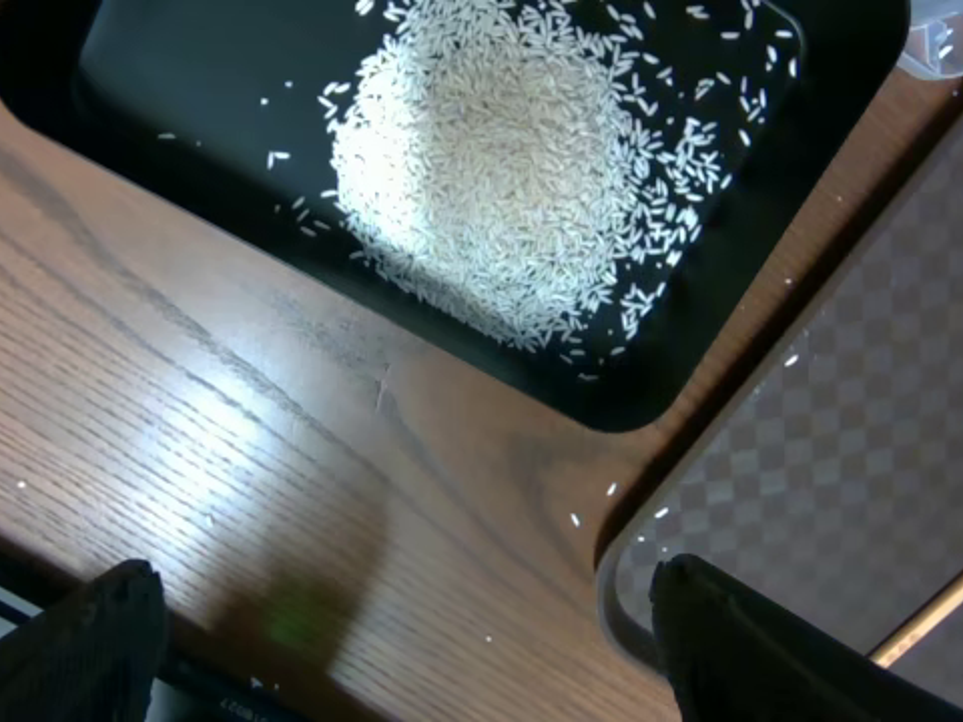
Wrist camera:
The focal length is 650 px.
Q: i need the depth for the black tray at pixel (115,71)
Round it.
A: 25 cm
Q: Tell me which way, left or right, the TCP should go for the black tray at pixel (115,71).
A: left
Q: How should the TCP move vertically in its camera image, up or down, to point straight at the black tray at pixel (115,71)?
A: up
